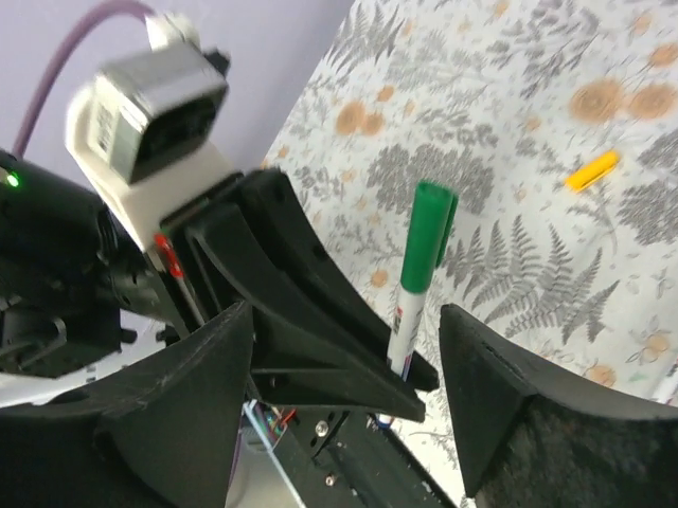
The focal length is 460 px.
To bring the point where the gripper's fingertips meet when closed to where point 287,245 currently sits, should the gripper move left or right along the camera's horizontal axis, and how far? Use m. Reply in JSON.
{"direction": "left", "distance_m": 0.025}

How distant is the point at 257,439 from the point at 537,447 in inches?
20.47

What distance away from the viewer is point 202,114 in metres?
0.174

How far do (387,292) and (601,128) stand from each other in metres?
0.237

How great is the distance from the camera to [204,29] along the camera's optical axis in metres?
0.581

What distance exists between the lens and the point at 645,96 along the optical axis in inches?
13.75

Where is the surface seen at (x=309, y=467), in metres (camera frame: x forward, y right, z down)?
(0.471, -0.030, 0.221)

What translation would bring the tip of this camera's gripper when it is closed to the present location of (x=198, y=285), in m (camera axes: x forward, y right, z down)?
(0.037, -0.059, -0.006)

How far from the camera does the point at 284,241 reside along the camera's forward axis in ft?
0.659

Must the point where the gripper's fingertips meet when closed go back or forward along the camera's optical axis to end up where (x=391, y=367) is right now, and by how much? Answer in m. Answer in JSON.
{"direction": "forward", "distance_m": 0.045}

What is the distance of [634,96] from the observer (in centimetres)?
35.5

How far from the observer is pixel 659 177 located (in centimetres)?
32.9

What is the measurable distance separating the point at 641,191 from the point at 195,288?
0.326m

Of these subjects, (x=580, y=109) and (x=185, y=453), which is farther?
(x=580, y=109)

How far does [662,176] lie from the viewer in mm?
328

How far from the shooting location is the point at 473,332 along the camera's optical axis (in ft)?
0.368

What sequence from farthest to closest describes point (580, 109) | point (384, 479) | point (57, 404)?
point (384, 479), point (580, 109), point (57, 404)

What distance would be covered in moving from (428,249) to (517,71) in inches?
13.94

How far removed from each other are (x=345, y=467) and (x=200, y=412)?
0.388 metres

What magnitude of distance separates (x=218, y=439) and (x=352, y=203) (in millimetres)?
433

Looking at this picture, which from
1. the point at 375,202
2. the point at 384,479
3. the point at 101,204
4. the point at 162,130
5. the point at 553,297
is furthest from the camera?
the point at 375,202

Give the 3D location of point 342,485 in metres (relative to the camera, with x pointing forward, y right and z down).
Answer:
(0.439, 0.004, 0.224)

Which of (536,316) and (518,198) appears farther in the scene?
(518,198)

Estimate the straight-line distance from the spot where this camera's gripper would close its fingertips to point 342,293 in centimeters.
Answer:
5.6

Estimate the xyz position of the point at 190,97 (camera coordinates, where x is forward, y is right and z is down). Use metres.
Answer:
(0.158, -0.051, -0.053)

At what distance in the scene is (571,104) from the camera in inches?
15.23

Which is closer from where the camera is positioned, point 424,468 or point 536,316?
point 536,316
